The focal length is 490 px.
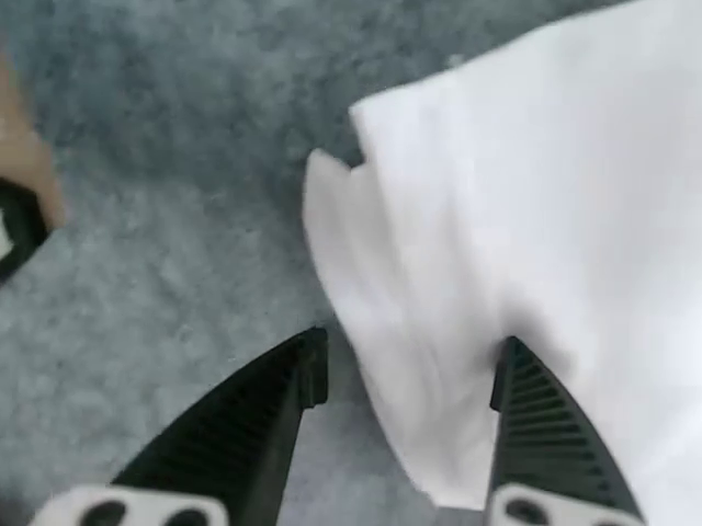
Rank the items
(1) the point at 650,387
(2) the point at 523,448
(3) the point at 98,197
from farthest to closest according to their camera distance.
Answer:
1. (1) the point at 650,387
2. (3) the point at 98,197
3. (2) the point at 523,448

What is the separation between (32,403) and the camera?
141mm

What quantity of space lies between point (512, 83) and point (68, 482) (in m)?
0.171

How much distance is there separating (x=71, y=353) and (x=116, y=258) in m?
0.035

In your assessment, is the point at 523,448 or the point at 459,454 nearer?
the point at 523,448

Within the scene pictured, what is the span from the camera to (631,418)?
13.5 centimetres

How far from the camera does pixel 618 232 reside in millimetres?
111

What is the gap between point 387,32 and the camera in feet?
0.306

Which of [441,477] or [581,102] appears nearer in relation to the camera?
[581,102]

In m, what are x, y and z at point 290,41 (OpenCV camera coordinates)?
(-0.014, -0.042, 0.094)

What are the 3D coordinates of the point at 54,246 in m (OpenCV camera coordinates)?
(-0.072, -0.004, 0.116)

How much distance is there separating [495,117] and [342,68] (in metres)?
0.032

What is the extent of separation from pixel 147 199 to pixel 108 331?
1.61 inches

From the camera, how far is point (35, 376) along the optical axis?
0.136 meters

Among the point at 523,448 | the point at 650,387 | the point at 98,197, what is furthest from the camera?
the point at 650,387

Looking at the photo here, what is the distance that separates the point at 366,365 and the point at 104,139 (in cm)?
8.0

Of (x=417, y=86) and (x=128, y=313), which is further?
(x=128, y=313)

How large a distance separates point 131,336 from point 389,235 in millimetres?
73

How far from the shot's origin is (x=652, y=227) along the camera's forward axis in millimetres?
110

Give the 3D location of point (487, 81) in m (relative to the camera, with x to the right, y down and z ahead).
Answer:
(0.025, -0.036, 0.097)

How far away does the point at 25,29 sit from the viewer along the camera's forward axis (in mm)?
92

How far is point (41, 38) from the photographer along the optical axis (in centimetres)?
9.2

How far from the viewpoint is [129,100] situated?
0.324 ft
